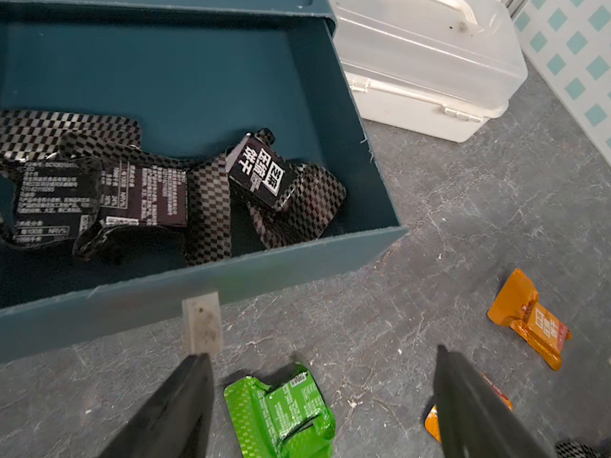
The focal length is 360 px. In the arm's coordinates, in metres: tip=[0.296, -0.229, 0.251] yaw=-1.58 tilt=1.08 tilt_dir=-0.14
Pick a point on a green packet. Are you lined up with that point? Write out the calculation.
Green packet: pixel (282, 419)
Going straight down, the gripper lands at: (247, 416)
Error right in the picture ≈ 0.028 m
Error up in the picture ≈ -0.002 m
Picture right, in the arm's axes = (cos(yaw), sin(yaw)) = (cos(-1.58), sin(-1.58)) = (-0.009, -1.000)
Picture up, in the arm's axes = (-sin(yaw), cos(yaw)) = (1.000, -0.009)
Move = error right · picture right + error up · picture up = 0.028 · (-0.009, -1.000) + (-0.002) · (1.000, -0.009) = (-0.002, -0.028) m
New position = tip + move = (0.296, -0.229) + (-0.002, -0.028) = (0.294, -0.257) m
Length of the move = √((-0.002)² + (-0.028)²) = 0.028 m
Lined up (within 0.02 m)? 0.028 ≥ 0.02, so no
